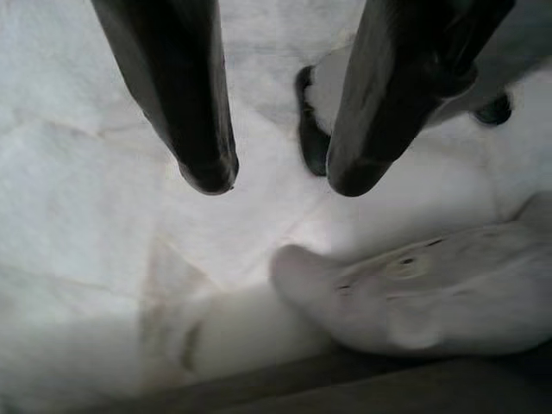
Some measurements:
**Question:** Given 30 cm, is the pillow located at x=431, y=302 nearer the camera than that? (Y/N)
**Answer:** N.

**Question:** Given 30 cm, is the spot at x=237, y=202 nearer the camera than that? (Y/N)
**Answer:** N.

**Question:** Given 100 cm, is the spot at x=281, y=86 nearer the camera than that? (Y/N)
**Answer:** Y.

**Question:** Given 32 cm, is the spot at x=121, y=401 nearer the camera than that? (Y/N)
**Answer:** N.

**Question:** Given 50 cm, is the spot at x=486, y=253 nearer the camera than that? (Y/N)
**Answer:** Y.

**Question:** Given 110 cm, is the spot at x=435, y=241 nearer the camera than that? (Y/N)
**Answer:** Y.

